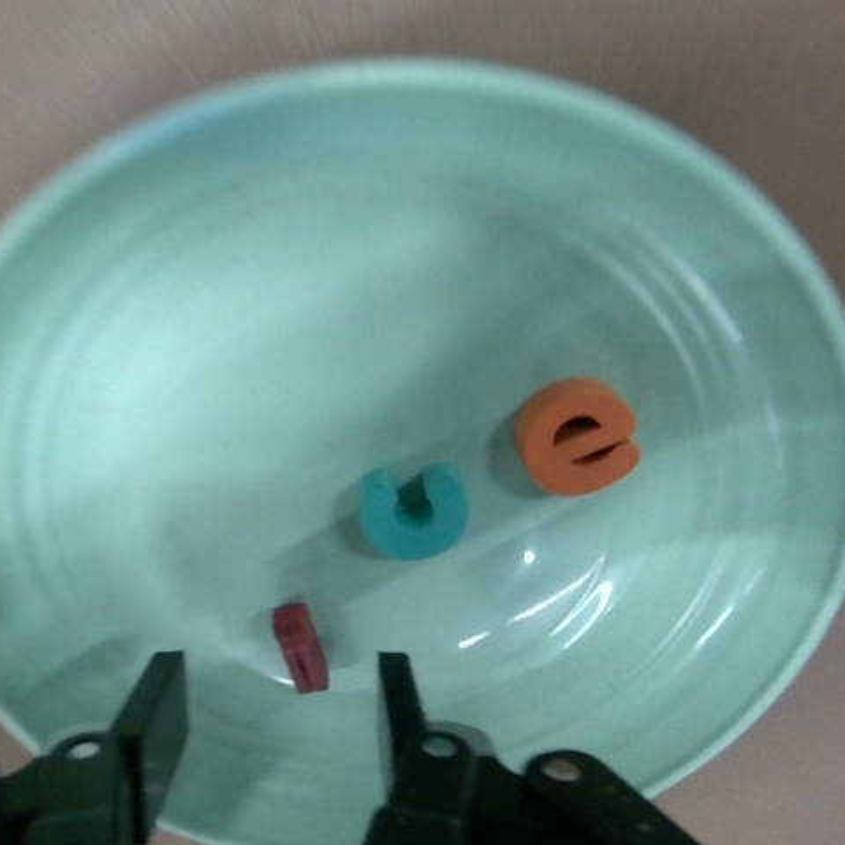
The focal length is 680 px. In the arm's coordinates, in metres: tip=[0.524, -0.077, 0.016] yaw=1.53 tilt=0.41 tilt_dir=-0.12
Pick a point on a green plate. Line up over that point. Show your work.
Green plate: at (314, 277)
Where the gripper would land: (282, 661)
Offset right in the picture ≈ 0.010 m
Offset up in the picture ≈ 0.095 m
Picture right, in the arm's axes = (cos(yaw), sin(yaw)) = (cos(1.53), sin(1.53)) = (0.041, 0.999)
Picture up, in the arm's axes = (-sin(yaw), cos(yaw)) = (-0.999, 0.041)
Move = offset right · picture right + offset up · picture up = 0.010 · (0.041, 0.999) + 0.095 · (-0.999, 0.041) = (-0.094, 0.014) m
Target = tip + move = (0.524, -0.077) + (-0.094, 0.014) = (0.430, -0.063) m
Length of the move = √((-0.094)² + 0.014²) = 0.095 m
Lined up before moving (within 0.02 m)? 0.095 ≥ 0.02, so no
